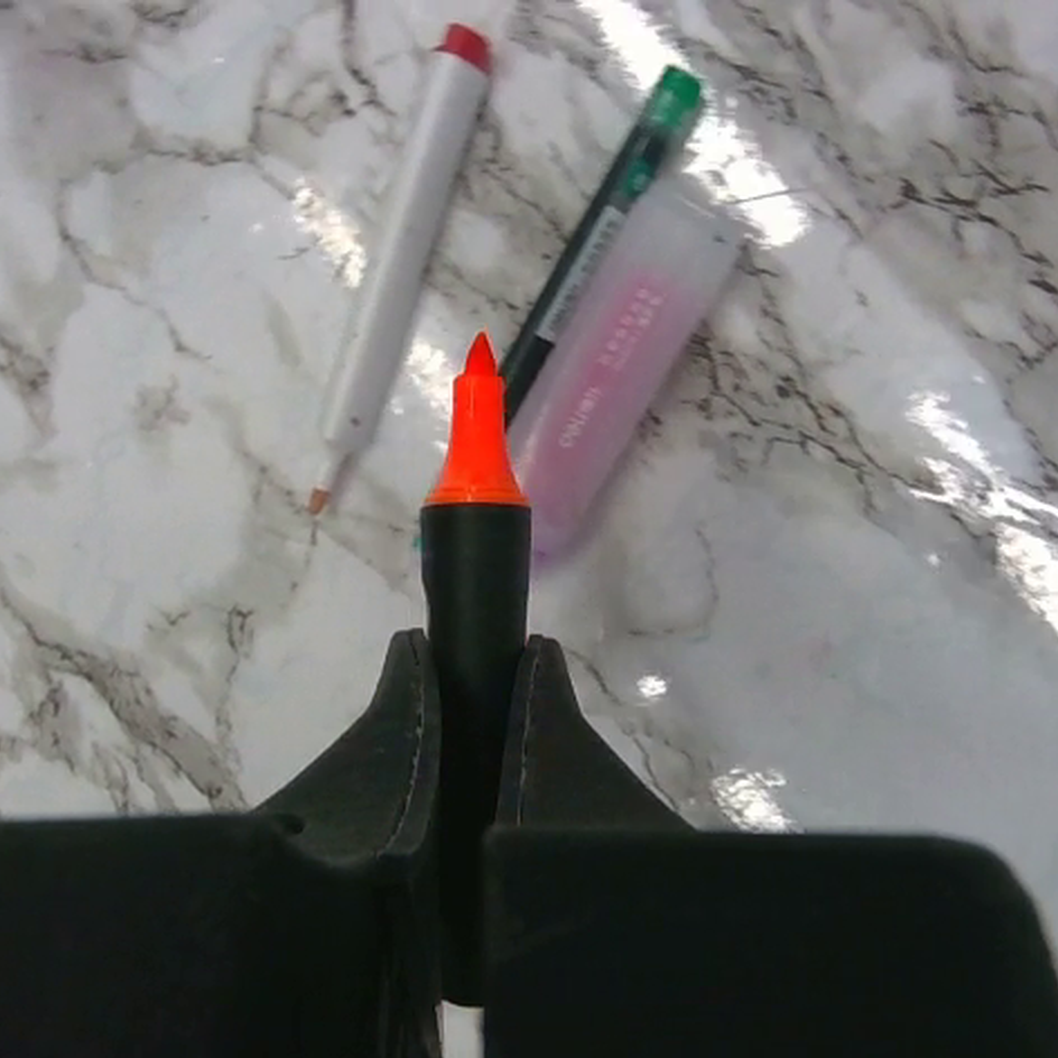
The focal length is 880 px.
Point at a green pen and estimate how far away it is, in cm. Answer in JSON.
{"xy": [662, 128], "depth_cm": 17.5}
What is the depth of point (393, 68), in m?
0.196
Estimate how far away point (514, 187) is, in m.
0.193
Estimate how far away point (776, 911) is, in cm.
3.2
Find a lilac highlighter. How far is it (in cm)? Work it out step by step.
Pixel: (662, 274)
Endpoints: (561, 338), (654, 393)
Span in pixels = √((654 - 561)² + (393 - 338)²) = 108 px
Real span ≈ 2.2 cm
Distance = focal length × real span / span in pixels = 880 × 2.2 / 108 = 17.9 cm
